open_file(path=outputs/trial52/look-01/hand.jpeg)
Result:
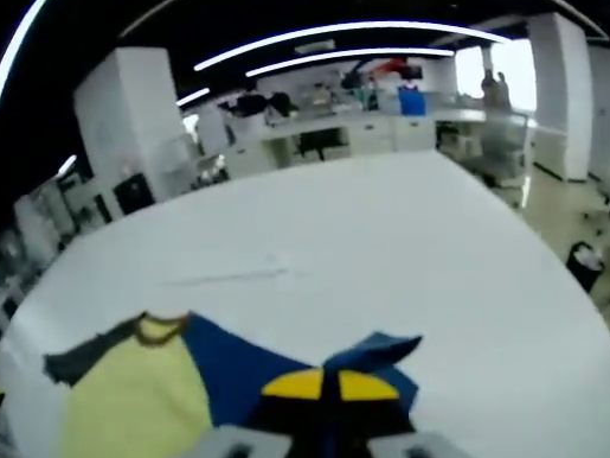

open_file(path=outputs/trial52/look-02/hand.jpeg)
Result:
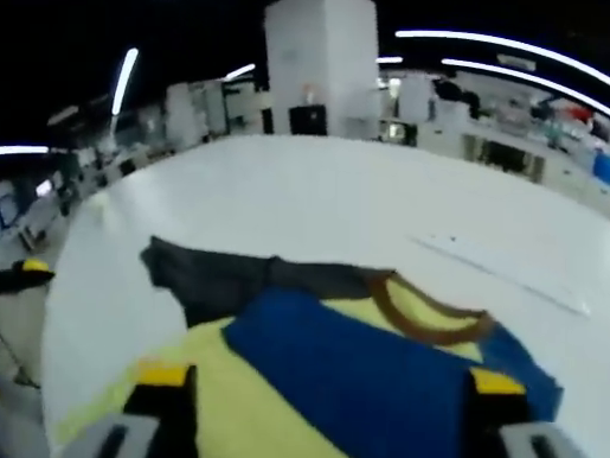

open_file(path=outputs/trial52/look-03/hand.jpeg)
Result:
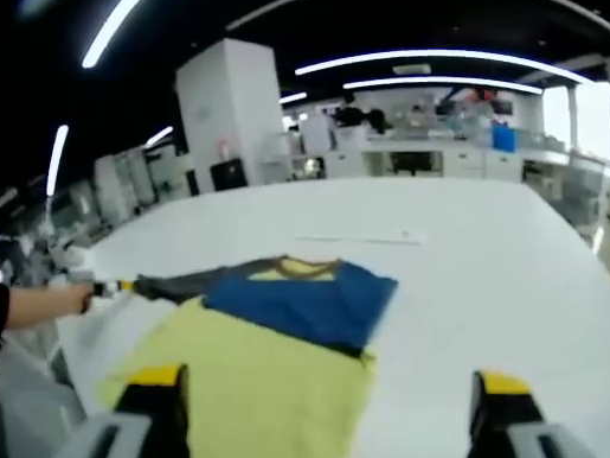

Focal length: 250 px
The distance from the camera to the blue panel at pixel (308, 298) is 0.37 m.
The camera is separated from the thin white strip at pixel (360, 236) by 0.54 m.
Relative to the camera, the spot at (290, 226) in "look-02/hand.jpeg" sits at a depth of 0.41 m.
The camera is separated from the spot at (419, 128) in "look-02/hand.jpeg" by 1.93 m.
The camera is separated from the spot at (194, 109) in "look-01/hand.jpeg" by 5.20 m.
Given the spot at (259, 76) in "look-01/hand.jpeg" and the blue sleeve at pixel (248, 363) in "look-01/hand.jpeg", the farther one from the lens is the spot at (259, 76) in "look-01/hand.jpeg".
